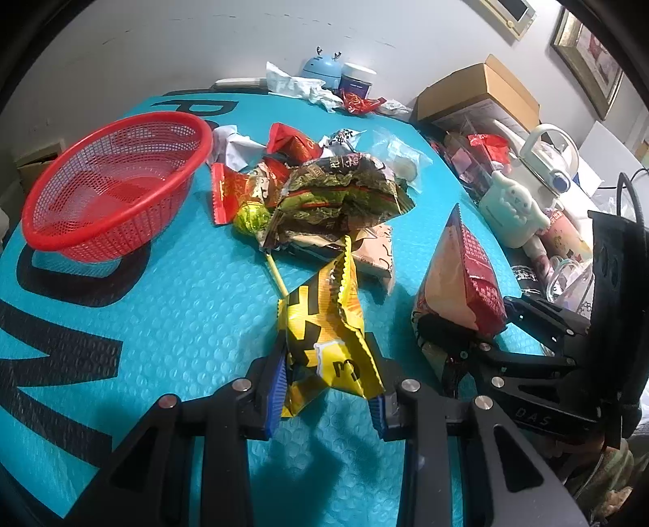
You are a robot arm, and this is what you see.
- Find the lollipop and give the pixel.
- <250, 212>
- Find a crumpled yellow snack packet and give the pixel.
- <324, 319>
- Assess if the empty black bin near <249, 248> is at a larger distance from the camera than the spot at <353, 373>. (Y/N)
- I don't see an empty black bin.
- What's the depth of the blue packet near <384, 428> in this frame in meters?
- I can't answer that: there isn't a blue packet in the photo.
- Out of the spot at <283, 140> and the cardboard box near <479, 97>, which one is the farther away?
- the cardboard box near <479, 97>
